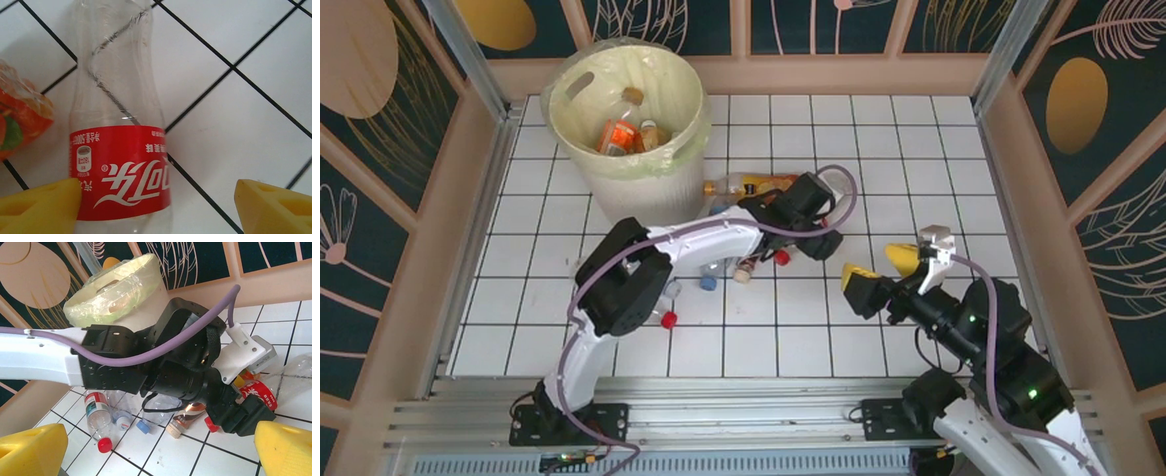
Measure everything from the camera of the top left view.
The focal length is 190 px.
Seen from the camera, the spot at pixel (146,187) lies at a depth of 9.8 cm.
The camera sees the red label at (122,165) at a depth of 9.6 cm.
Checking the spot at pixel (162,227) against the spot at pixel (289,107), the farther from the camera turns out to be the spot at pixel (289,107).
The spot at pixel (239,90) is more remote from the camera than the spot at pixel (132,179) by 7.6 cm.
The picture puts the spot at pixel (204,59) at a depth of 17.9 cm.
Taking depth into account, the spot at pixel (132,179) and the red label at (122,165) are 0.8 cm apart.
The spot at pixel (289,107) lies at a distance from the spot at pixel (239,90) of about 4.6 cm.
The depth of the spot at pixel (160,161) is 10.8 cm.
